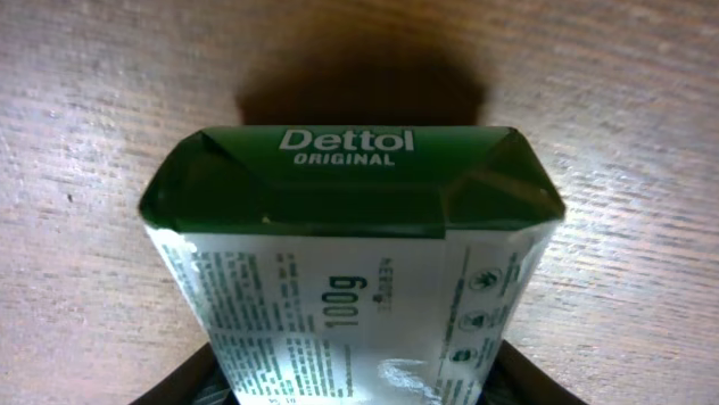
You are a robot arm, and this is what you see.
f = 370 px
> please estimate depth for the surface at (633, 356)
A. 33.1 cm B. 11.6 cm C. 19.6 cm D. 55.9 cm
B
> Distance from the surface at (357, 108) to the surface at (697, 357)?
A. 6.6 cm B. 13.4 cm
B
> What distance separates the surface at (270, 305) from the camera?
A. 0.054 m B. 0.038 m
A
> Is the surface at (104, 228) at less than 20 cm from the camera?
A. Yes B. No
A
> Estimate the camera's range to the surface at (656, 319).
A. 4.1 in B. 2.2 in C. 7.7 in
A
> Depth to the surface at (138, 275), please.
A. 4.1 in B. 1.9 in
A
